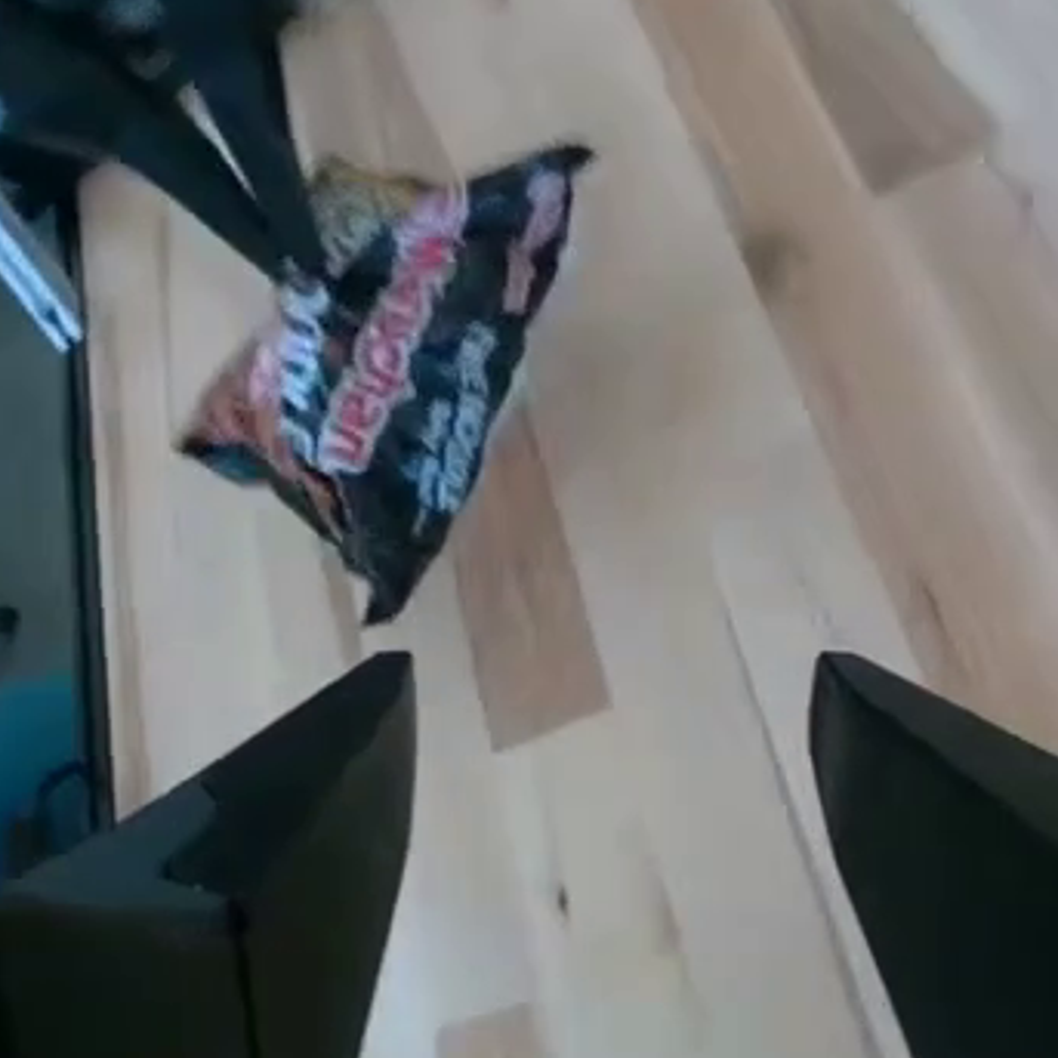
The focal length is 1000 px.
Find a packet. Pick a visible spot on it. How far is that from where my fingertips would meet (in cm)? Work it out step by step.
Where the fingertips would meet: pixel (623, 697), depth ≈ 10.9 cm
Packet: pixel (396, 371), depth ≈ 26.2 cm
Forward = object depth - fingertip depth = 26.2 - 10.9 = 15.3 cm
Right of the fingertips ≈ -4.5 cm
Down from the fingertips ≈ -5.9 cm
Distance = √(forward² + right² + down²) = √(15.3² + (-4.5)² + (-5.9)²) = 17.0 cm
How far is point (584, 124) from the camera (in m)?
0.38
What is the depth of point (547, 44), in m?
0.40
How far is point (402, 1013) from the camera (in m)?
0.32
